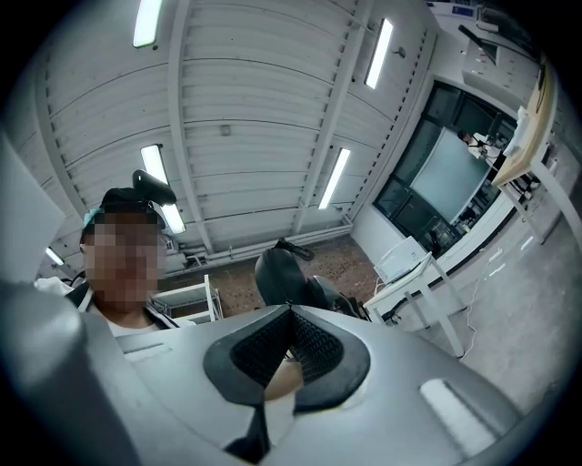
Input: Tell which is farther away: the surface at (313, 145) or the surface at (320, 230).
Output: The surface at (320, 230)
Input: Tell which is farther away: the surface at (386, 125) or the surface at (410, 225).
Output: The surface at (410, 225)
Input: Tell which is farther away: the surface at (369, 137) or the surface at (221, 157).
Output: The surface at (369, 137)
Input: Estimate how far from the lens the surface at (385, 281) is.
Output: 4.0 ft
Input: I'm wondering how far the surface at (320, 230) is from the surface at (386, 125).
Output: 9.3 ft
Input: Determine the distance from the surface at (369, 137) to the surface at (313, 145).
Output: 4.2 ft
